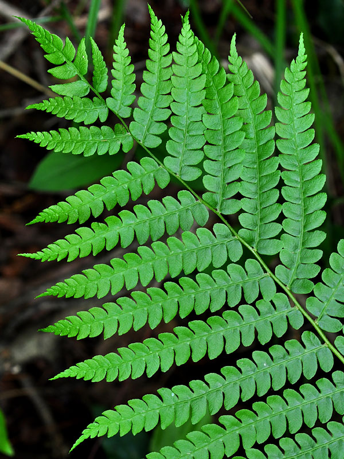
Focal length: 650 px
What's the z-distance of the pointed leaflet @ 298,182 from the camera?
approximately 8.8 in
How far away does the spot at pixel 80,116 sit from the point where this was shot?
approximately 8.7 in
In this image, is the spot at pixel 210,157 over 20 in away from the camera?
nope
Looking at this photo, what's the depth of the spot at pixel 213,144?
approximately 9.0 in
Estimate depth: the spot at pixel 137,357.
approximately 8.6 in
How far is the spot at pixel 80,116 to the pointed leaflet @ 298,182?
approximately 3.1 in
Checking: how far is the spot at pixel 210,157 from the spot at pixel 137,357?
approximately 2.9 in
